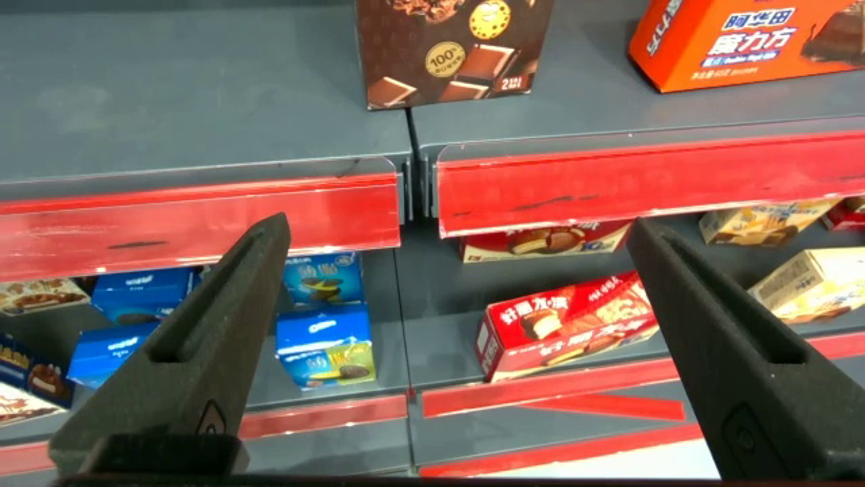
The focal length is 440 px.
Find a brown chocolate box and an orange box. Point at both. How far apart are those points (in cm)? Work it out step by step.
Brown chocolate box: at (446, 48), depth ≈ 20.1 cm
Orange box: at (750, 41), depth ≈ 21.5 cm
Difference across the image ≈ 15.0 cm
Depth difference = 21.5 - 20.1 = 1.4 cm
Distance = √(difference across the image² + depth difference²) = √(15.0² + 1.4²) = 15.1 cm
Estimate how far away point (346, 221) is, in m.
0.211
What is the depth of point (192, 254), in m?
0.208
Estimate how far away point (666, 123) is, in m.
0.219
